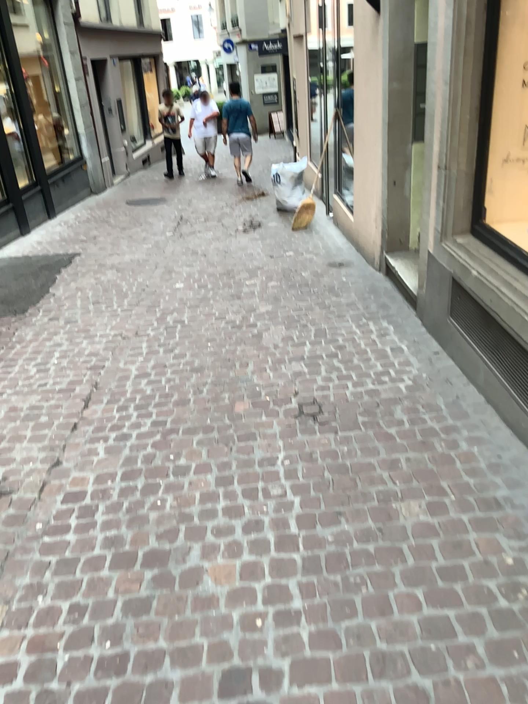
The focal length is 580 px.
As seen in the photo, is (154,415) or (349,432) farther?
(154,415)

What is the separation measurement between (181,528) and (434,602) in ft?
3.14

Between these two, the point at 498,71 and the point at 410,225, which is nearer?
the point at 498,71

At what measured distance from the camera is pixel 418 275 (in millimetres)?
3965

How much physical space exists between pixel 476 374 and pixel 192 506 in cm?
164

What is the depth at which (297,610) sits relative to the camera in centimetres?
183

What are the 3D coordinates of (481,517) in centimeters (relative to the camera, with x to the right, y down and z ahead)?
(79, 63, 212)

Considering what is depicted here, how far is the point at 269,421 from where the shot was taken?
2.91m

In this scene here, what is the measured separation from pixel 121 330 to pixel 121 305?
21.7 inches

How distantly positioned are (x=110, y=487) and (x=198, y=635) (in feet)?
3.03

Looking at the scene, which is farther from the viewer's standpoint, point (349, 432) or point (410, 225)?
point (410, 225)

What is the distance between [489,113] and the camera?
3131 mm

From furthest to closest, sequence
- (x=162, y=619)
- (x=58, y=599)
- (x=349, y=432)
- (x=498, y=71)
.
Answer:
(x=498, y=71), (x=349, y=432), (x=58, y=599), (x=162, y=619)

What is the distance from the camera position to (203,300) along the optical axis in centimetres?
466

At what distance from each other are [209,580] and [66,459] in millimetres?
1114

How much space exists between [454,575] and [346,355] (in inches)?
69.9

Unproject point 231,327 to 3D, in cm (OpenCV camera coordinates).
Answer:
(-22, -12, 407)

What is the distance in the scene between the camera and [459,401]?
2.91 metres

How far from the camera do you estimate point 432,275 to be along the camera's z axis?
140 inches

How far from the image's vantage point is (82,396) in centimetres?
333

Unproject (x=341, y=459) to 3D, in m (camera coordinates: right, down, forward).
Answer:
(0.34, 0.50, 2.56)

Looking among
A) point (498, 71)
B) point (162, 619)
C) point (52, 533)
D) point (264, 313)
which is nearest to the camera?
point (162, 619)

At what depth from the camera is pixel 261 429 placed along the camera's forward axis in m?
2.85
